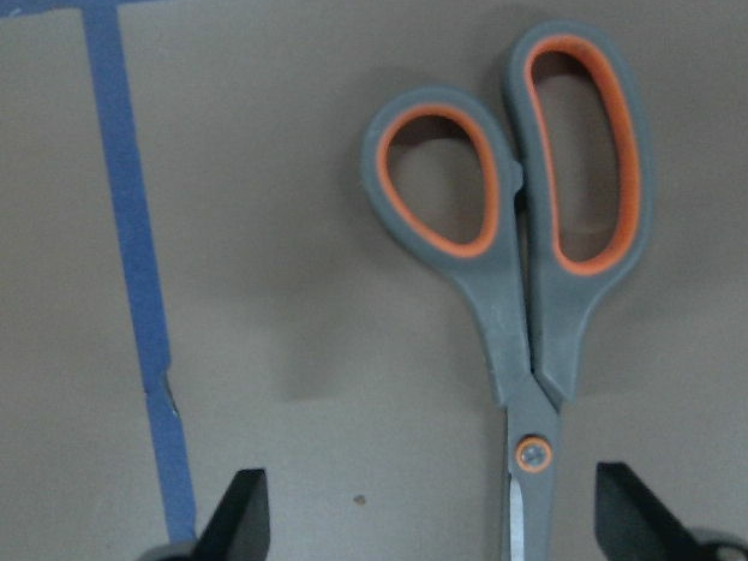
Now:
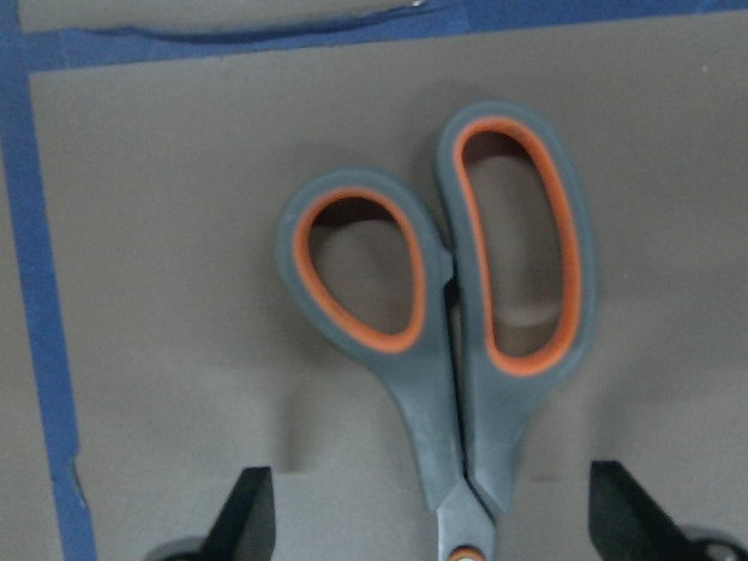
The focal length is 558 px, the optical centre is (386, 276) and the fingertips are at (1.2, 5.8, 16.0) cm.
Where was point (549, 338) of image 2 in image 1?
[609, 239]
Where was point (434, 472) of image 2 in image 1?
[504, 366]
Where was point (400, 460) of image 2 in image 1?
[470, 361]
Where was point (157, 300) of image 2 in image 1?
[244, 219]
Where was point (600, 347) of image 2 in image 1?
[657, 247]
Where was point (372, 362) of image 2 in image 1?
[448, 266]
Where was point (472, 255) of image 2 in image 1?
[541, 163]
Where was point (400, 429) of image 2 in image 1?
[472, 332]
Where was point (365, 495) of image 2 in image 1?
[437, 396]
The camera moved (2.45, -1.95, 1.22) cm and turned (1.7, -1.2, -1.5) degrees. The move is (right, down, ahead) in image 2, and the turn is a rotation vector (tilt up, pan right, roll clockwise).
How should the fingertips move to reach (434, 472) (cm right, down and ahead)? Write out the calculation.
In image 1: (504, 366)
Lens distortion: small
Without the rotation = (504, 366) rotated by (-1.7, 1.2, 1.5) degrees = (514, 387)
Shift in y = 387 - 472 = -85 px
Pixels from centre = 387 - 276 = 111 px
Depth = (focal length · move down - pixels from centre · move ahead) / shift = (558 · (-1.95) - 111 · 1.22) / (-85) = (-1088.1 - 135.42) / (-85) = -1223.52 / (-85) = 14.4 cm
Right of the camera = (x - centre x) · depth / focal length = (434 - 386) · 14.4 / 558 = 1.2 cm
Down from the camera = (y - centre y) · depth / focal length = (472 - 276) · 14.4 / 558 = 5.1 cm
From the fingertips = (right, down, depth) - fingertips = (1.2, 5.1, 14.4) - (1.2, 5.8, 16.0) = (0.0, -0.7, -1.6) cm
If I closed now, would that point be between the fingertips? yes
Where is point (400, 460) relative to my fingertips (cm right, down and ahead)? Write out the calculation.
In image 1: (470, 361)
Lens distortion: small
Without the rotation = (470, 361) rotated by (-1.7, 1.2, 1.5) degrees = (480, 381)
Shift in x = 480 - 400 = 80 px
Pixels from centre = 480 - 386 = 94 px
Depth = (focal length · move right - pixels from centre · move ahead) / shift = (558 · 2.45 - 94 · 1.22) / 80 = (1367.1 - 114.68) / 80 = 1252.42 / 80 = 15.7 cm
Right of the camera = (x - centre x) · depth / focal length = (400 - 386) · 15.7 / 558 = 0.4 cm
Down from the camera = (y - centre y) · depth / focal length = (460 - 276) · 15.7 / 558 = 5.2 cm
From the fingertips = (right, down, depth) - fingertips = (0.4, 5.2, 15.7) - (1.2, 5.8, 16.0) = (-0.8, -0.6, -0.3) cm
If I closed now, would that point be between the fingertips? yes
